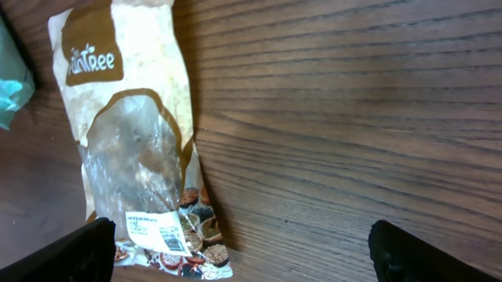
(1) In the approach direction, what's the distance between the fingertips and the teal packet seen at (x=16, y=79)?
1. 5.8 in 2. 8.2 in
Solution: 1
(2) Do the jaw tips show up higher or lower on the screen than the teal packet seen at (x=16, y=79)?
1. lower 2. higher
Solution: 1
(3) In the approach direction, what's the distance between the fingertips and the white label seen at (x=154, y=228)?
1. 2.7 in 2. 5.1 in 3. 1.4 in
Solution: 1
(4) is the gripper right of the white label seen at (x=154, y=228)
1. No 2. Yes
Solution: 2
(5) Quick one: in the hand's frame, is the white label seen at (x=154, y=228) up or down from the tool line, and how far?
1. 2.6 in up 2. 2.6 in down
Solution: 2
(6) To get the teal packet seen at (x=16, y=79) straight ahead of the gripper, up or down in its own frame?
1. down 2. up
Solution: 2
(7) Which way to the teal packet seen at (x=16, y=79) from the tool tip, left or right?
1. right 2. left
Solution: 2
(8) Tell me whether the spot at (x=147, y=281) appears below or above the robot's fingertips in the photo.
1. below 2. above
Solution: 1
